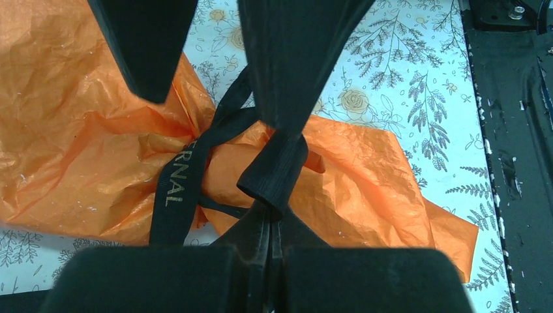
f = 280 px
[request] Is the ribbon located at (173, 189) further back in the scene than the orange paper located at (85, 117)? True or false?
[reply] False
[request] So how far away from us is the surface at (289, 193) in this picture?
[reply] 9.2 centimetres
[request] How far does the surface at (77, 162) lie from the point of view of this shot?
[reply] 17.1 centimetres
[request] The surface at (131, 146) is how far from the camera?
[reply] 17.3 centimetres
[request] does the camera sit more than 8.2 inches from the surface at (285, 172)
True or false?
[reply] False
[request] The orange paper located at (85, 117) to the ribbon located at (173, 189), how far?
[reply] 9.9 centimetres
